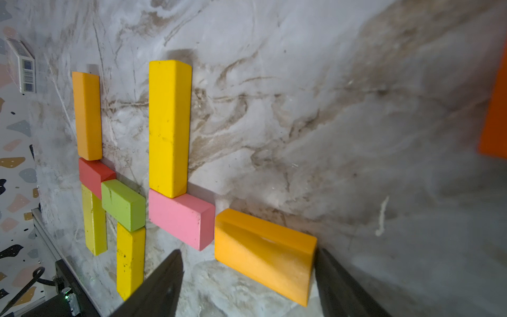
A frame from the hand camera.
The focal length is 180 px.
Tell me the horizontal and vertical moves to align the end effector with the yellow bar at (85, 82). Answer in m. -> That's 0.175 metres to the left and 0.071 metres up.
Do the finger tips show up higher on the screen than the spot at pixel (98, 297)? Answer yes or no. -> Yes.
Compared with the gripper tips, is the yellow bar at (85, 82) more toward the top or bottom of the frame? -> The yellow bar at (85, 82) is nearer the top of the frame than the gripper tips.
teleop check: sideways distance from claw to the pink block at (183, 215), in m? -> Approximately 0.048 metres to the left.
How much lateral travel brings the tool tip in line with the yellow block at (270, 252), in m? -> Should be 0.010 metres to the right.
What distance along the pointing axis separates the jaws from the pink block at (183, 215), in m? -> Approximately 0.034 metres.
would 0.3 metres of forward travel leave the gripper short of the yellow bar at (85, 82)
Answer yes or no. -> No.
